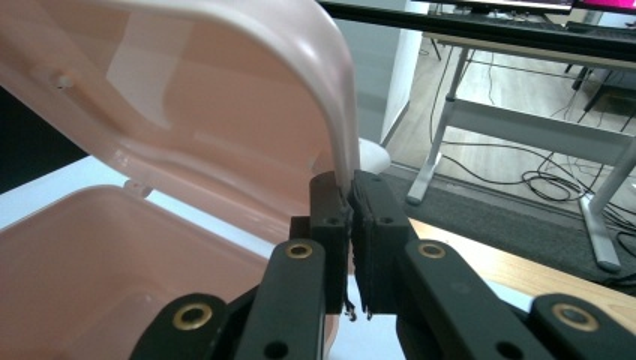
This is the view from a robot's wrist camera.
- the spot at (x=99, y=308) behind the spot at (x=371, y=242) (depth): 21.1 cm
- the spot at (x=452, y=210) behind the spot at (x=138, y=329) (depth): 117.0 cm
- the spot at (x=498, y=188) behind the spot at (x=521, y=269) (depth): 121.8 cm
- the spot at (x=440, y=198) distance to camera: 152.3 cm
- dist the spot at (x=452, y=210) to the spot at (x=99, y=308): 141.2 cm
- Euclidean the spot at (x=138, y=329)–the spot at (x=440, y=198): 144.0 cm
